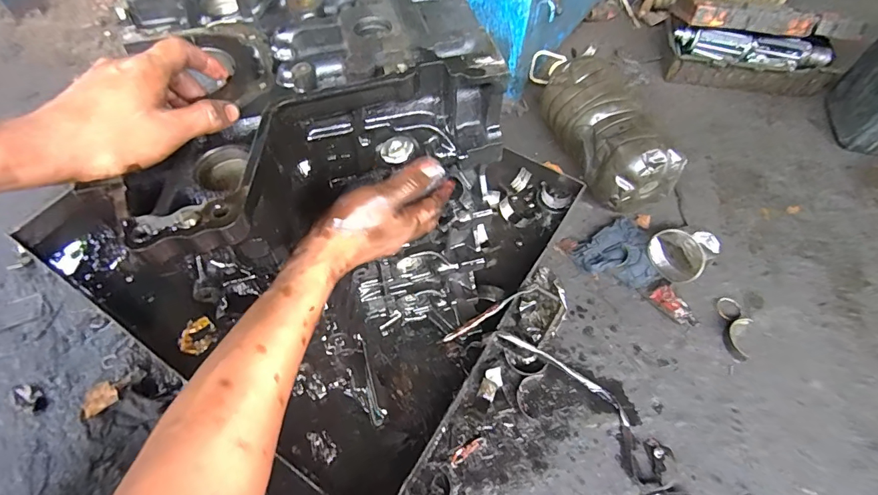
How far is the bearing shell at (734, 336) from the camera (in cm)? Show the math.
Opposite edges: (745, 317), (742, 357)
True size ≈ 6.7 cm
Size in pixels = √((745 − 742)² + (357 − 317)²) = 40 px
Focal length ≈ 450 px
Depth = focal length × true size ÷ size in pixels = 450 × 6.7 ÷ 40 = 75.4 cm
